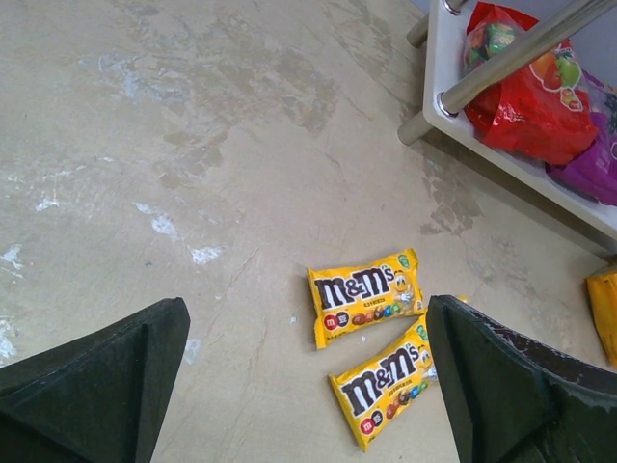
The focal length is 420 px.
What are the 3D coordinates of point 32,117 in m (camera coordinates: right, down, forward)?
(-0.187, -0.077, 0.289)

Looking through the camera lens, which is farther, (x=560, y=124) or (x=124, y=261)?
(x=560, y=124)

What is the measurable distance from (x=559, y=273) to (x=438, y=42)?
13.76 inches

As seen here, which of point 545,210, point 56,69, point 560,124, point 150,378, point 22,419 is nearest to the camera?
point 22,419

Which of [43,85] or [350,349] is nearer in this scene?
[43,85]

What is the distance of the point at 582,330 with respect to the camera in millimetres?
538

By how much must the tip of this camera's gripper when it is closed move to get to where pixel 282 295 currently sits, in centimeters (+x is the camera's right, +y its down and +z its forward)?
(-2.1, 2.6, 19.2)

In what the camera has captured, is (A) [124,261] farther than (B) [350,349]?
No

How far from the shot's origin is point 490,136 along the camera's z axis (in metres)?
0.40

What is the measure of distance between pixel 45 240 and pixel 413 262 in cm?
29.7

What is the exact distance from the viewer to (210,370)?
0.29m

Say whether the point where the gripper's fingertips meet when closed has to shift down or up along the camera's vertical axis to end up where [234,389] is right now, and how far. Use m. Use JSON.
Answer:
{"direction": "down", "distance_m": 0.087}

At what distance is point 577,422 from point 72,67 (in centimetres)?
36.4

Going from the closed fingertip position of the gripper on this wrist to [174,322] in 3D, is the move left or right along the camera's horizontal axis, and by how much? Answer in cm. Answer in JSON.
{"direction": "left", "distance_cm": 4.4}

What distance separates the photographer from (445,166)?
495 mm

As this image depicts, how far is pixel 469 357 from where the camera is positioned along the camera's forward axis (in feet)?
0.35

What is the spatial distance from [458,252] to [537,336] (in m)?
0.15

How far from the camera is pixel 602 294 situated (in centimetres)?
53.2

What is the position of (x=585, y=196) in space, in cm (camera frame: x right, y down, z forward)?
(35.9, -4.6, 51.5)

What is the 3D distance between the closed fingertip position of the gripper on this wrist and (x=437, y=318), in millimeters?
45

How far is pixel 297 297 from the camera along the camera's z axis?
1.135 feet

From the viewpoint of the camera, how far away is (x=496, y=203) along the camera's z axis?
20.63 inches

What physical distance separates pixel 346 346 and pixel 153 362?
0.830 ft

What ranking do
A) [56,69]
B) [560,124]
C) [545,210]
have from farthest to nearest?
[545,210], [560,124], [56,69]

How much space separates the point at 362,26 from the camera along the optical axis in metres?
0.50

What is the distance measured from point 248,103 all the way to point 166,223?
0.14 meters

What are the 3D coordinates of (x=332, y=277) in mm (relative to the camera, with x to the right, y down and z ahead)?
(20, 39, 351)
